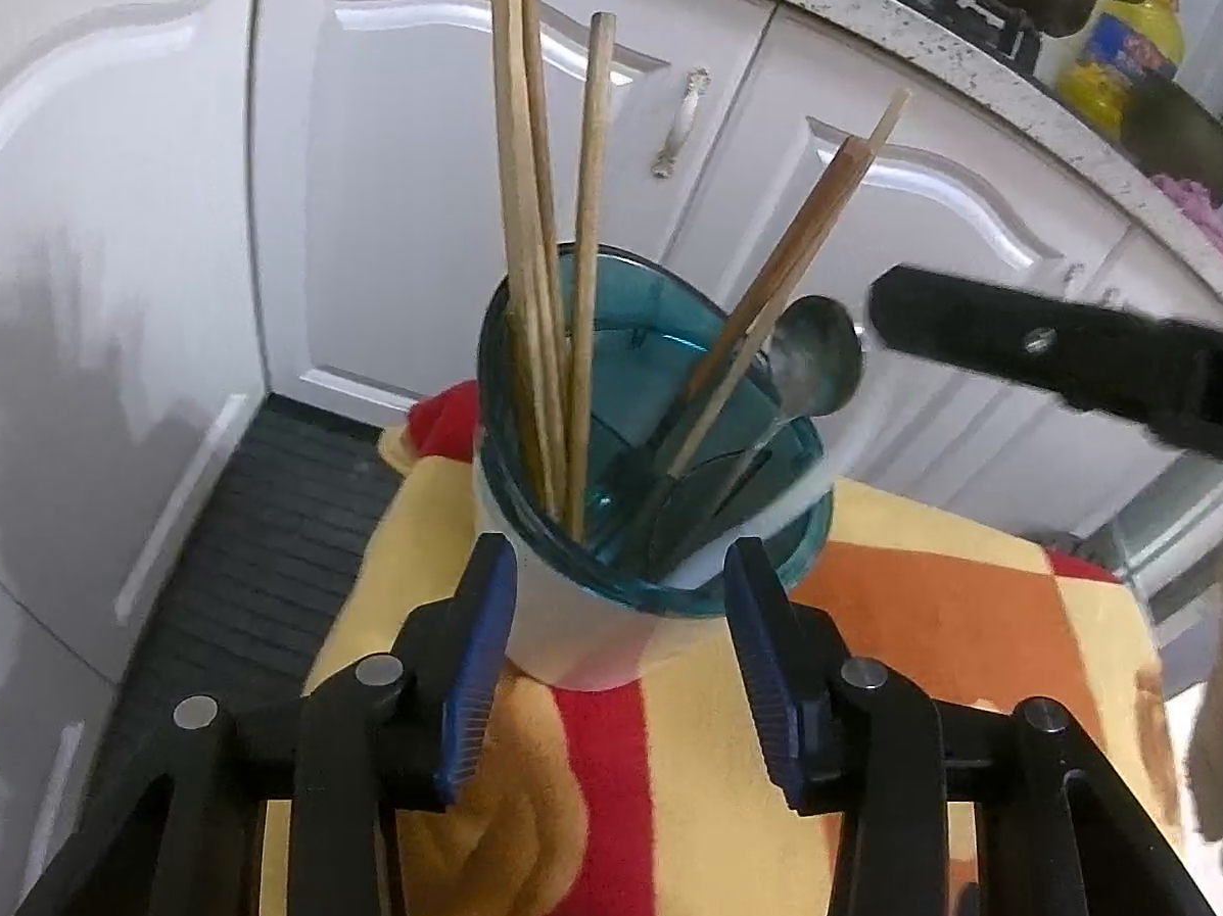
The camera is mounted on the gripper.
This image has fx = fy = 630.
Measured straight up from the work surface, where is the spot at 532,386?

Roughly 118mm.

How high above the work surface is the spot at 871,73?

Roughly 195mm.

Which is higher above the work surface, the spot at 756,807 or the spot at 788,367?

The spot at 788,367.

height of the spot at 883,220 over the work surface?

Roughly 72mm.

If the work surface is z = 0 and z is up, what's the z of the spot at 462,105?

Roughly 46mm.

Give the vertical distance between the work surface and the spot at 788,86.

Roughly 153mm.

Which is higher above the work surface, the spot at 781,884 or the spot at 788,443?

The spot at 788,443.

